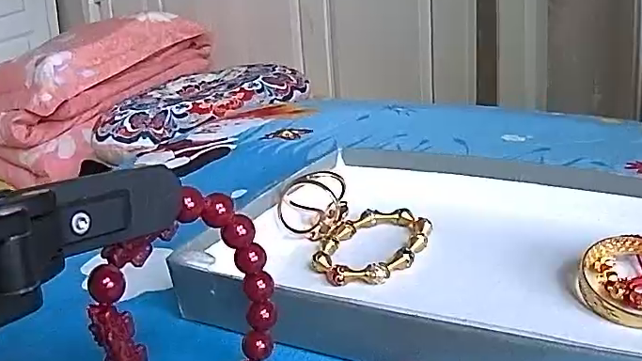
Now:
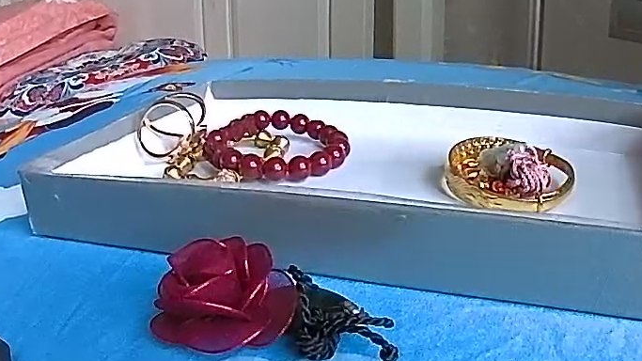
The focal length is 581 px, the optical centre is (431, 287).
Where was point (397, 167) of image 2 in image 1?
[533, 258]
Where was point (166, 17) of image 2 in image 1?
[264, 37]
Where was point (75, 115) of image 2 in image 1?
[192, 161]
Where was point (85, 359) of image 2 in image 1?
out of view
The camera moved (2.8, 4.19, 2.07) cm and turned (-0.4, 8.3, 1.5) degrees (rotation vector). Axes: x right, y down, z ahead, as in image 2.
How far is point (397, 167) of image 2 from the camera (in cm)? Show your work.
In image 1: (533, 258)
Lens distortion: small
With the camera's turn undone = (533, 258) rotated by (0.4, -8.3, -1.5) degrees = (447, 253)
Parallax in y = 253 - 167 = 86 px
Pixels from centre = 253 - 287 = -34 px
Depth = (focal length · move down - pixels from centre · move ahead) / parallax = (581 · 4.19 - (-34) · 2.07) / 86 = (2434.39 - (-70.38)) / 86 = 2504.77 / 86 = 29.1 cm
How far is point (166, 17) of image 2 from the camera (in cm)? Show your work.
In image 1: (264, 37)
Lens distortion: too large to triangulate
Depth by eye ≈ 106.5 cm
